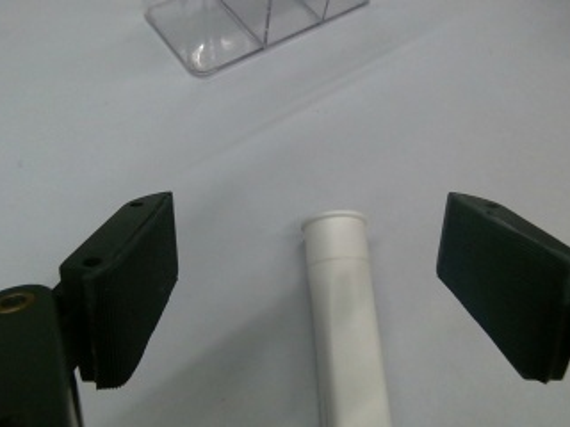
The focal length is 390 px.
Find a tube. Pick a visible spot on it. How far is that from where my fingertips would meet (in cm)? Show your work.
Where the fingertips would meet: at (316, 239), depth ≈ 11.4 cm
Tube: at (346, 321), depth ≈ 14.5 cm
Ahead = object depth - fingertip depth = 14.5 - 11.4 = 3.1 cm
Right of the fingertips ≈ 1.4 cm
Down from the fingertips ≈ 3.3 cm
Distance = √(ahead² + right² + down²) = √(3.1² + 1.4² + 3.3²) = 4.7 cm
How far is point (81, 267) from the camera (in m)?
0.068
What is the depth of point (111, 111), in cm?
18.4
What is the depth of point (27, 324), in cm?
6.1
